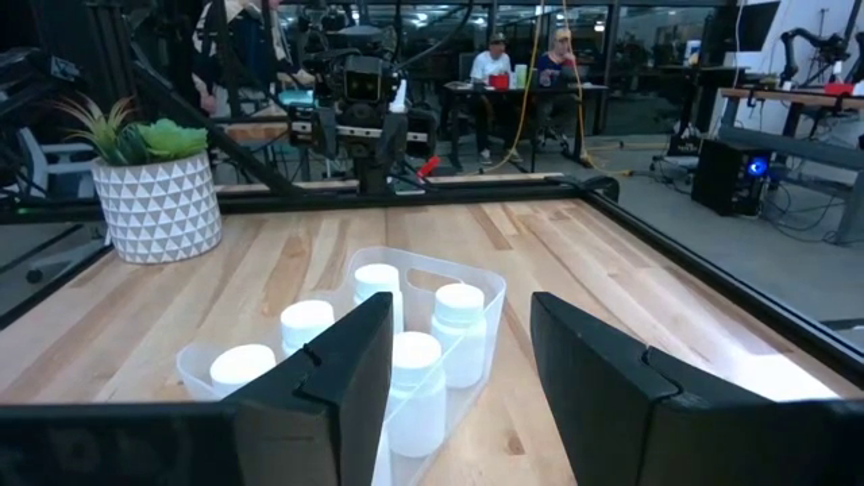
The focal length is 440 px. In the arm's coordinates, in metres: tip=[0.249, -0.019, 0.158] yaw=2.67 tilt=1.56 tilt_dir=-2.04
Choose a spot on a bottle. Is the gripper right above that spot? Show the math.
Bottle: pixel (469, 339)
Going straight down, the gripper lands: below the picture
Offset right in the picture ≈ 0.010 m
Offset up in the picture ≈ 0.147 m
Picture right, in the arm's axes = (cos(yaw), sin(yaw)) = (cos(2.67), sin(2.67)) = (-0.891, 0.454)
Picture up, in the arm's axes = (-sin(yaw), cos(yaw)) = (-0.454, -0.891)
Move = offset right * picture right + offset up * picture up = 0.010 * (-0.891, 0.454) + 0.147 * (-0.454, -0.891) = (-0.076, -0.126) m
Target = tip + move = (0.249, -0.019) + (-0.076, -0.126) = (0.173, -0.145) m
Distance to move = sqrt((-0.076)^2 + (-0.126)^2) = 0.147 m
Lined up (within 0.02 m)? 0.147 >= 0.02, so no
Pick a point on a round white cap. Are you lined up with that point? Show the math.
Round white cap: pixel (461, 299)
Going straight down, the gripper lands: below the picture
Offset right in the picture ≈ 0.008 m
Offset up in the picture ≈ 0.187 m
Picture right, in the arm's axes = (cos(yaw), sin(yaw)) = (cos(2.67), sin(2.67)) = (-0.891, 0.454)
Picture up, in the arm's axes = (-sin(yaw), cos(yaw)) = (-0.454, -0.891)
Move = offset right * picture right + offset up * picture up = 0.008 * (-0.891, 0.454) + 0.187 * (-0.454, -0.891) = (-0.092, -0.163) m
Target = tip + move = (0.249, -0.019) + (-0.092, -0.163) = (0.157, -0.182) m
Distance to move = sqrt((-0.092)^2 + (-0.163)^2) = 0.187 m
Lined up (within 0.02 m)? 0.187 >= 0.02, so no
